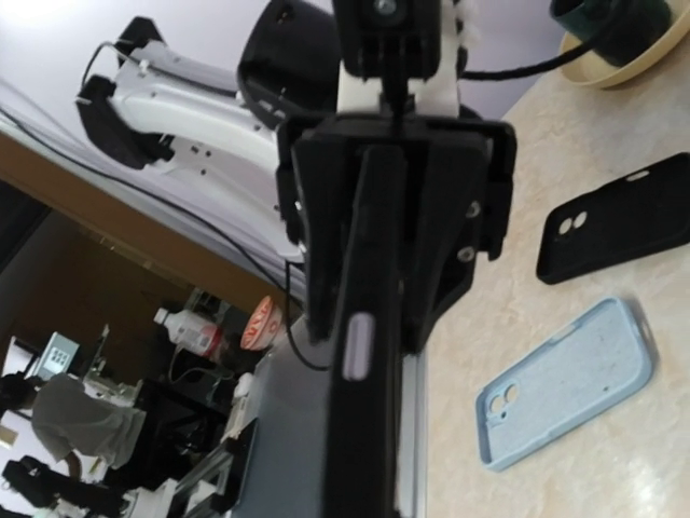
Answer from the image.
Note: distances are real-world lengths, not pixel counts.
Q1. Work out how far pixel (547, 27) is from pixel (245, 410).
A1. 820 millimetres

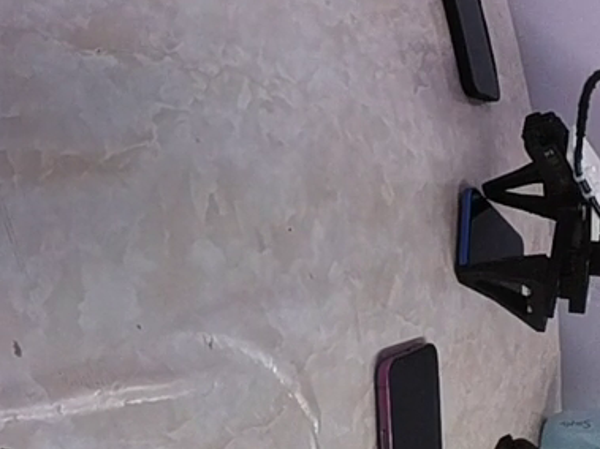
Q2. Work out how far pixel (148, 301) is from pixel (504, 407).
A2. 404 millimetres

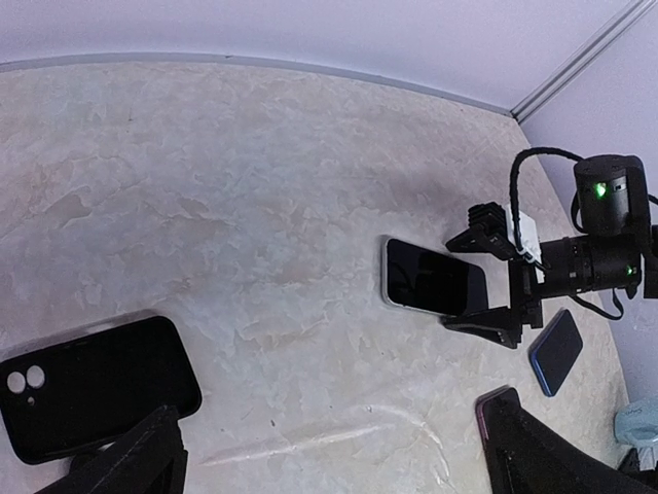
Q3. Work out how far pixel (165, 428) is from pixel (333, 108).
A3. 415 millimetres

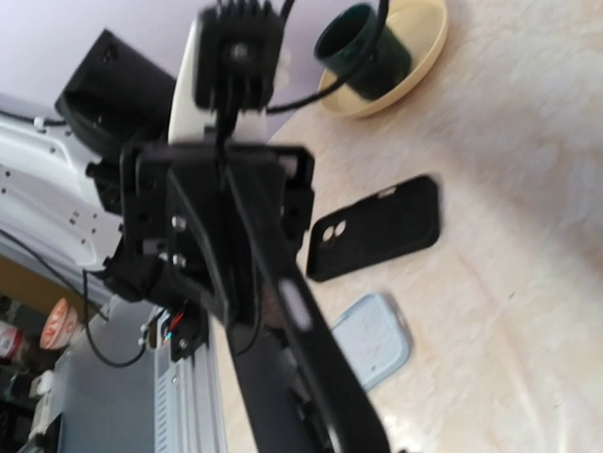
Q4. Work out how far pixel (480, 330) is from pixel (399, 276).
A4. 98 millimetres

